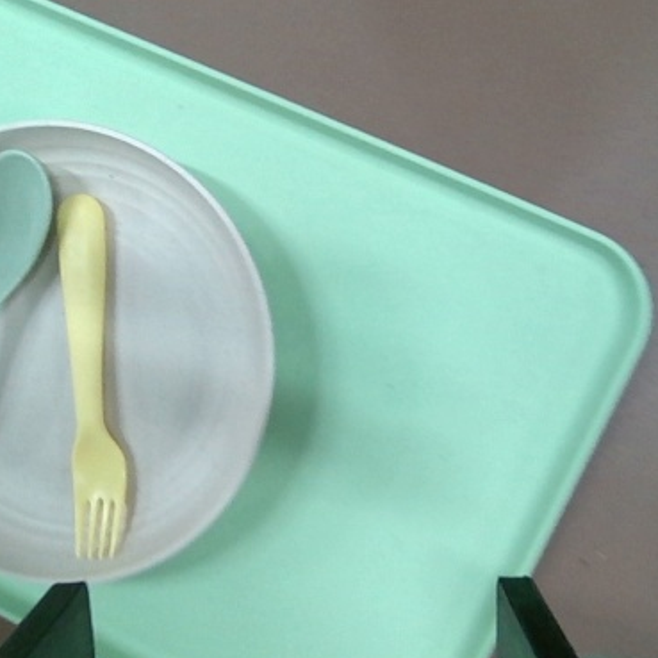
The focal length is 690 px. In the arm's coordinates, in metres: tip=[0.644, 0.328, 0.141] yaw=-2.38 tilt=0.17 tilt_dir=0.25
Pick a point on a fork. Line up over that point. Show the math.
Fork: pixel (81, 223)
Going straight down, the gripper lands at: (362, 468)
Gap right in the image ~ -0.121 m
Gap up in the image ~ 0.110 m
Image right, in the arm's axes = (cos(yaw), sin(yaw)) = (cos(-2.38), sin(-2.38)) = (-0.724, -0.690)
Image up, in the arm's axes = (-sin(yaw), cos(yaw)) = (0.690, -0.724)
Move = gap right * image right + gap up * image up = -0.121 * (-0.724, -0.690) + 0.110 * (0.690, -0.724) = (0.164, 0.004) m
New position = tip + move = (0.644, 0.328) + (0.164, 0.004) = (0.808, 0.332) m
Distance to move = sqrt(0.164**2 + 0.004**2) = 0.164 m
Lined up to begin with (within 0.02 m)? 0.164 >= 0.02, so no
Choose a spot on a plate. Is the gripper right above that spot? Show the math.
Plate: pixel (188, 375)
Going straight down, the gripper lands at: (362, 468)
Gap right in the image ~ -0.077 m
Gap up in the image ~ 0.042 m
Image right, in the arm's axes = (cos(yaw), sin(yaw)) = (cos(-2.38), sin(-2.38)) = (-0.724, -0.690)
Image up, in the arm's axes = (-sin(yaw), cos(yaw)) = (0.690, -0.724)
Move = gap right * image right + gap up * image up = -0.077 * (-0.724, -0.690) + 0.042 * (0.690, -0.724) = (0.085, 0.023) m
New position = tip + move = (0.644, 0.328) + (0.085, 0.023) = (0.729, 0.351) m
Distance to move = sqrt(0.085**2 + 0.023**2) = 0.088 m
Lined up (within 0.02 m)? 0.088 >= 0.02, so no
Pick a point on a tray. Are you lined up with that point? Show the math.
Tray: pixel (462, 332)
Going straight down, the gripper lands at: (362, 468)
Gap right in the image ~ 0.045 m
Gap up in the image ~ 0.060 m
Image right, in the arm's axes = (cos(yaw), sin(yaw)) = (cos(-2.38), sin(-2.38)) = (-0.724, -0.690)
Image up, in the arm's axes = (-sin(yaw), cos(yaw)) = (0.690, -0.724)
Move = gap right * image right + gap up * image up = 0.045 * (-0.724, -0.690) + 0.060 * (0.690, -0.724) = (0.009, -0.074) m
New position = tip + move = (0.644, 0.328) + (0.009, -0.074) = (0.653, 0.254) m
Distance to move = sqrt(0.009**2 + (-0.074)**2) = 0.075 m
Lined up (within 0.02 m)? 0.075 >= 0.02, so no
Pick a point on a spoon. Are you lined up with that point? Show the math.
Spoon: pixel (13, 197)
Going straight down, the gripper lands at: (362, 468)
Gap right in the image ~ -0.148 m
Gap up in the image ~ 0.120 m
Image right, in the arm's axes = (cos(yaw), sin(yaw)) = (cos(-2.38), sin(-2.38)) = (-0.724, -0.690)
Image up, in the arm's axes = (-sin(yaw), cos(yaw)) = (0.690, -0.724)
Move = gap right * image right + gap up * image up = -0.148 * (-0.724, -0.690) + 0.120 * (0.690, -0.724) = (0.190, 0.015) m
New position = tip + move = (0.644, 0.328) + (0.190, 0.015) = (0.834, 0.343) m
Distance to move = sqrt(0.190**2 + 0.015**2) = 0.191 m
Lined up (within 0.02 m)? 0.191 >= 0.02, so no
